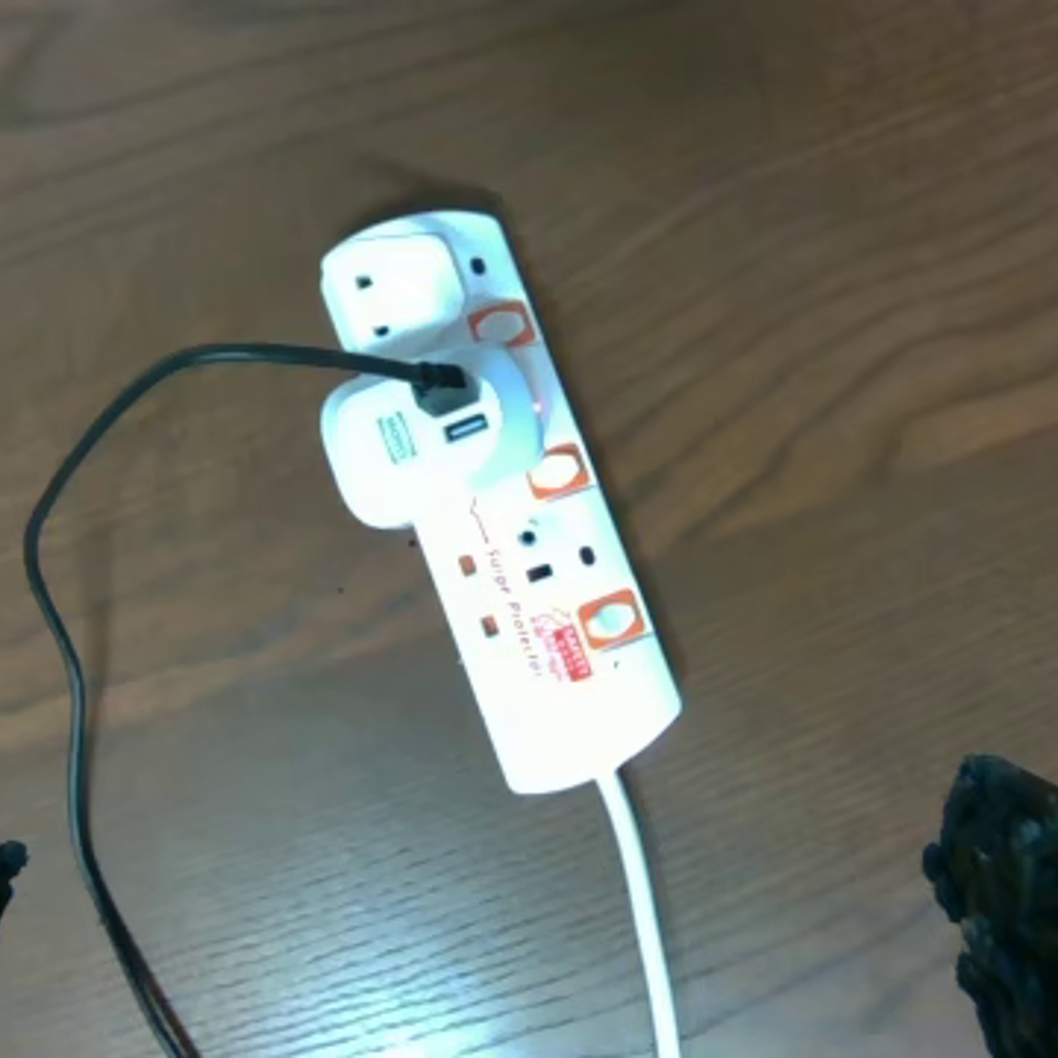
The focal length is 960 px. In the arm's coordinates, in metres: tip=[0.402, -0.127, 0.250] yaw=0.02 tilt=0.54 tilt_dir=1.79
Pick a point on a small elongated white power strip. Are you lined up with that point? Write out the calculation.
Small elongated white power strip: pixel (462, 465)
Going straight down, the gripper lands at: (509, 698)
Gap right in the picture ≈ -0.013 m
Gap up in the picture ≈ 0.073 m
Picture right, in the arm's axes = (cos(yaw), sin(yaw)) = (cos(0.02), sin(0.02)) = (1.000, 0.020)
Picture up, in the arm's axes = (-sin(yaw), cos(yaw)) = (-0.020, 1.000)
Move = gap right * picture right + gap up * picture up = -0.013 * (1.000, 0.020) + 0.073 * (-0.020, 1.000) = (-0.014, 0.073) m
Goal = tip + move = (0.402, -0.127) + (-0.014, 0.073) = (0.388, -0.054) m
Distance to move = sqrt((-0.014)^2 + 0.073^2) = 0.074 m
Lined up (within 0.02 m)? 0.074 >= 0.02, so no
